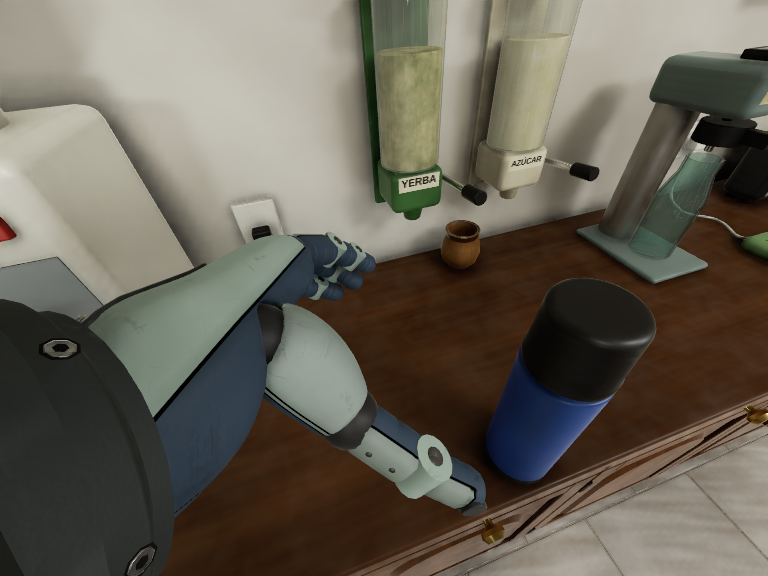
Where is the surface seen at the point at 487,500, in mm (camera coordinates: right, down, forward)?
(119, 244, 358)

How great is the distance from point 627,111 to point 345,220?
643mm

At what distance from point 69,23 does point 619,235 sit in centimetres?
95.6

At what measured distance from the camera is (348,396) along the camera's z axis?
0.086m

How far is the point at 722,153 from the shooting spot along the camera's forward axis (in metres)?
0.841

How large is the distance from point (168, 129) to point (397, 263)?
45.3 cm

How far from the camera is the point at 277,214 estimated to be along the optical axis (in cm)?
56.6

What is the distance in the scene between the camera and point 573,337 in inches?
8.11

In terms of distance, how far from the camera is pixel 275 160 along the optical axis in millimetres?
514

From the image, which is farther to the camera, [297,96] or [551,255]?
[551,255]

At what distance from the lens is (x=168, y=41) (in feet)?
1.277

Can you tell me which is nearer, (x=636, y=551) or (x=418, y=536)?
(x=418, y=536)

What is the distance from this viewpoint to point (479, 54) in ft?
1.660

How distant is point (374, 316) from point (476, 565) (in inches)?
36.75

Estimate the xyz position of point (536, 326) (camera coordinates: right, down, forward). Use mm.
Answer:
(118, 30, 241)

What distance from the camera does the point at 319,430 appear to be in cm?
8.7

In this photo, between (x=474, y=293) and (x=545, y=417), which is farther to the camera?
(x=474, y=293)

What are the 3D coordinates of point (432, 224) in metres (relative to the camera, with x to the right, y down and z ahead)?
(0.108, -0.142, 0.695)

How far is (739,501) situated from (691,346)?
107.6 cm

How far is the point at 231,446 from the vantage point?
0.063 metres

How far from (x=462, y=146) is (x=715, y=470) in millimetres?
1467

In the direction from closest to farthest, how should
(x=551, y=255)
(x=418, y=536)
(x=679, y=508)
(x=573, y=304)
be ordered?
1. (x=573, y=304)
2. (x=418, y=536)
3. (x=551, y=255)
4. (x=679, y=508)

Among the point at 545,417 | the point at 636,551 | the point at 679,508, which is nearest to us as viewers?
the point at 545,417
